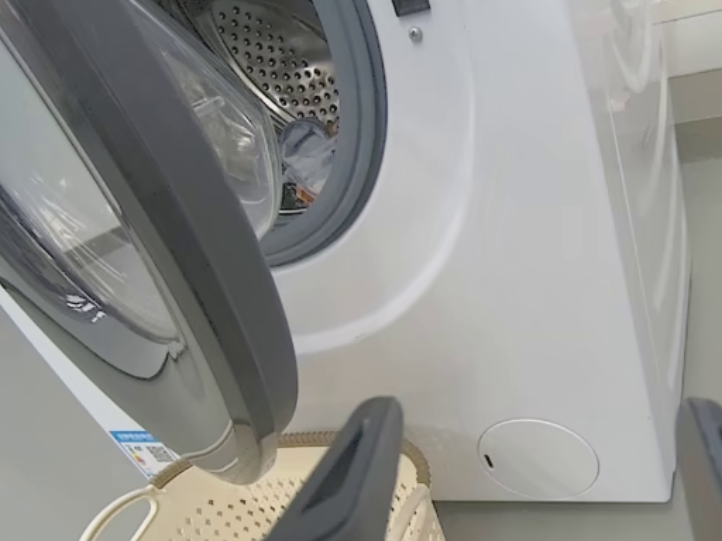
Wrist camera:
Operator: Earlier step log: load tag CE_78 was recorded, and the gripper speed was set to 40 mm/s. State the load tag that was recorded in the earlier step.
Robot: Load tag CE_78
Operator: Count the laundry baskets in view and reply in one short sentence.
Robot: There is one laundry basket in view.
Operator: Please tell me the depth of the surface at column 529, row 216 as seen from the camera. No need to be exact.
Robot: Approximately 45 centimeters.
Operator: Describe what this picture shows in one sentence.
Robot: A white front-loading washing machine stands with its round door open and a few items in its metal drum, with a cream perforated basket below and dark gripper fingers at the bottom and right edges.
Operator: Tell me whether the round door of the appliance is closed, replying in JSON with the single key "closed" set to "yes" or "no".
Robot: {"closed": "no"}
